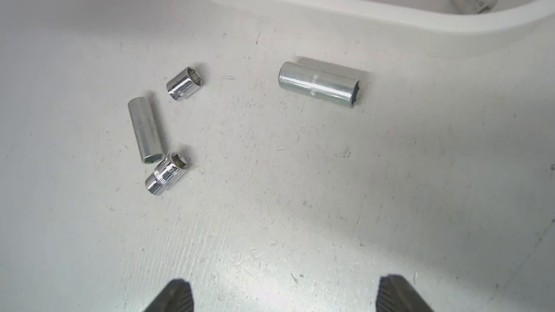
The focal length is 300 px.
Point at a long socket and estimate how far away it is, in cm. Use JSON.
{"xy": [318, 83], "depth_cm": 17.7}
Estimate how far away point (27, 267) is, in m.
0.273
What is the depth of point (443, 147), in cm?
15.7
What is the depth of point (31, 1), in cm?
34.0
